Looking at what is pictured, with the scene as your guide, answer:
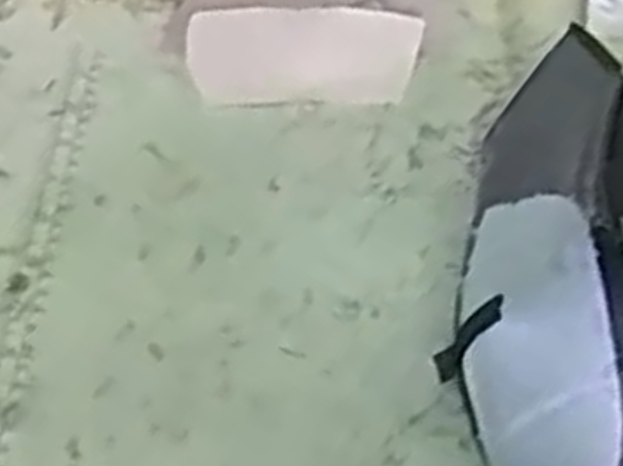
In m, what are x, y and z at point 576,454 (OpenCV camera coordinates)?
(0.097, 0.082, 0.462)

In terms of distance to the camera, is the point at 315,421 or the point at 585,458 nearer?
the point at 585,458

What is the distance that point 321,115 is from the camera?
635mm

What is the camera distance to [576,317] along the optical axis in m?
0.471

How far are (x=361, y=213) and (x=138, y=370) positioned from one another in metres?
0.126

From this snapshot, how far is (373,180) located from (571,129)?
103mm

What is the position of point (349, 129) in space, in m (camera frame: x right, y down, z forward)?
(0.019, -0.052, 0.627)

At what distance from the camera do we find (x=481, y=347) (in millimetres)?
485

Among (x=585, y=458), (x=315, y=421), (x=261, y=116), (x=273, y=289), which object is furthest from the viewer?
(x=261, y=116)

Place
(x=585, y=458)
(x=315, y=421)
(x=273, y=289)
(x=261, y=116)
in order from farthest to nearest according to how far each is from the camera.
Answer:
1. (x=261, y=116)
2. (x=273, y=289)
3. (x=315, y=421)
4. (x=585, y=458)

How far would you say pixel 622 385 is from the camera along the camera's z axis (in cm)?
45.8

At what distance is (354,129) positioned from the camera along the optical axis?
2.057ft

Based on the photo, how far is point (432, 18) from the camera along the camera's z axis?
66.4 cm

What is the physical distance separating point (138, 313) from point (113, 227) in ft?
0.170

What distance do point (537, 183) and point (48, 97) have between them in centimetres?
26.1

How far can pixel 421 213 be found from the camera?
22.83 inches

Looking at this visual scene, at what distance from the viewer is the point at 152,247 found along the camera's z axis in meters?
0.586

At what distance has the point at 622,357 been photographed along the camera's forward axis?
460mm

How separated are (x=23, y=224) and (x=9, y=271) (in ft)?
0.106

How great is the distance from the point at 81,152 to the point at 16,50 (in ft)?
0.313

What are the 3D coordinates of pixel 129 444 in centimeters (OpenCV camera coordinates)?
(-7.2, 8.4, 51.3)

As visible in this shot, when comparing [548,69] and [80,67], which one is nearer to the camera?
[548,69]

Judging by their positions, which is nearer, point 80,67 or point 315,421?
point 315,421
